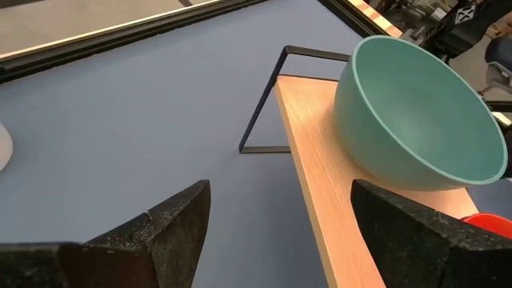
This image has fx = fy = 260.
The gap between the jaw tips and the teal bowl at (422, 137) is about 0.23 metres.
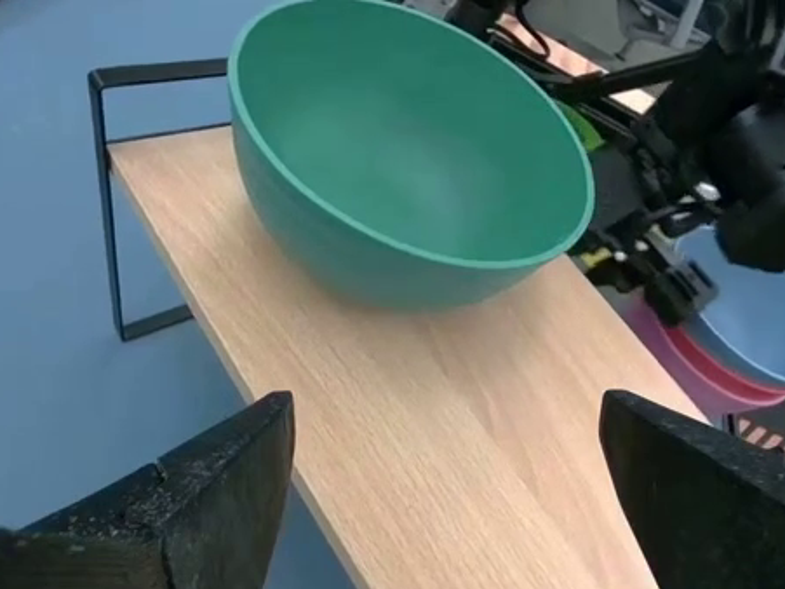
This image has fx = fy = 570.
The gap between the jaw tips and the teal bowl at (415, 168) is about 0.20 metres.
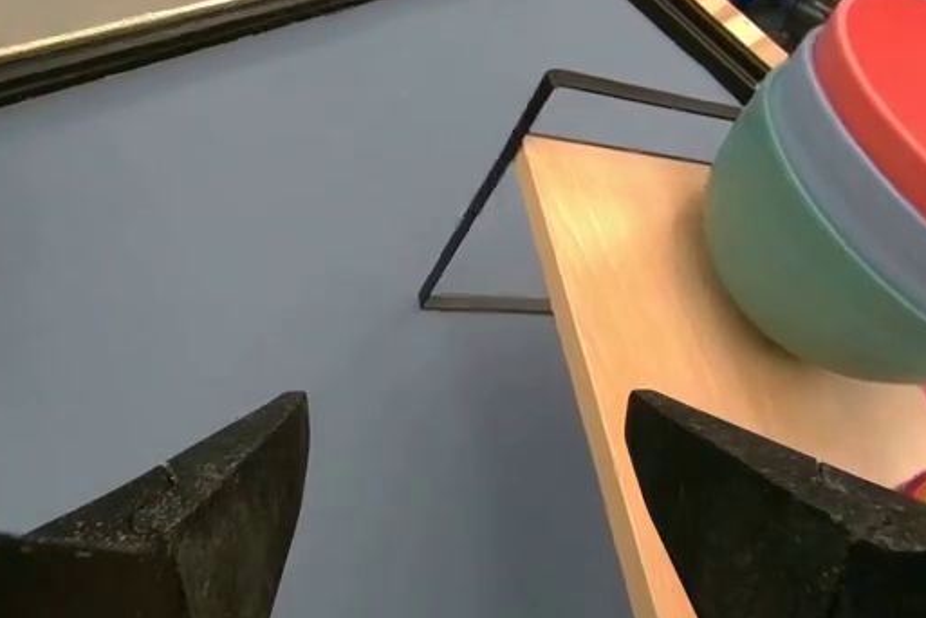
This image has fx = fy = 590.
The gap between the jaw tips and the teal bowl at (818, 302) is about 0.17 metres.
